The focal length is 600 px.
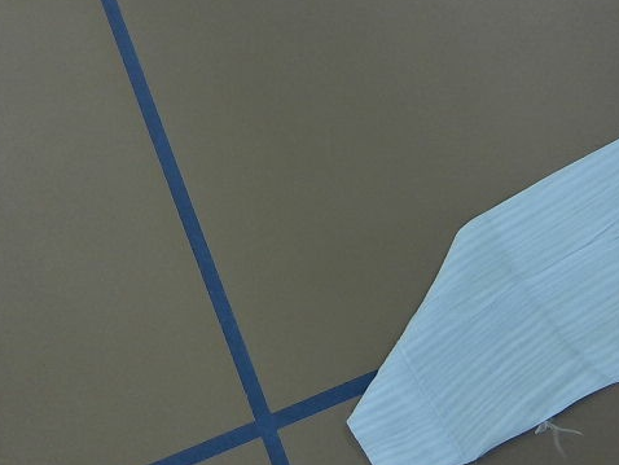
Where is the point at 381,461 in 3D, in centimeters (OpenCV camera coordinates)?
(4.2, 13.4, 35.4)

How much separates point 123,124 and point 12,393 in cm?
18.2

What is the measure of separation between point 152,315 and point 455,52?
25.7cm

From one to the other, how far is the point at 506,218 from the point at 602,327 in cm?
8.5

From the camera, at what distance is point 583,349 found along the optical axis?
355mm

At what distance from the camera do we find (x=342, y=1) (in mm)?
399

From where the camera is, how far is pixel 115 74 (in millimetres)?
406

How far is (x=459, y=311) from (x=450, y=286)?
15 mm

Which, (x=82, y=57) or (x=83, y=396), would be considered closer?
(x=83, y=396)

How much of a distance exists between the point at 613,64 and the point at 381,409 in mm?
263

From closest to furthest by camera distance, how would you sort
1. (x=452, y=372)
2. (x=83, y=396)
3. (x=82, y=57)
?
1. (x=452, y=372)
2. (x=83, y=396)
3. (x=82, y=57)

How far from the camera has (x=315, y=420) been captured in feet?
1.203

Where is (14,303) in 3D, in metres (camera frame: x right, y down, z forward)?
(-0.186, 0.045, 0.391)

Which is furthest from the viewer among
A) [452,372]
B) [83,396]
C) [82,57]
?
[82,57]

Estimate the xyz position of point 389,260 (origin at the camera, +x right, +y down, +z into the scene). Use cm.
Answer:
(5.0, 1.8, 37.5)

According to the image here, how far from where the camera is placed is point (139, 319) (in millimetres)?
383

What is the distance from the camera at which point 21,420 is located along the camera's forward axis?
38.1 centimetres

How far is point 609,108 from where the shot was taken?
14.72 inches

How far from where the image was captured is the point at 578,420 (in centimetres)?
35.3

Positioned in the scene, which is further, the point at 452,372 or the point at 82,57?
the point at 82,57

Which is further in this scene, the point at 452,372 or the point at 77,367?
the point at 77,367

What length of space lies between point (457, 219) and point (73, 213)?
0.808 feet

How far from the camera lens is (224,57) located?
1.316 feet
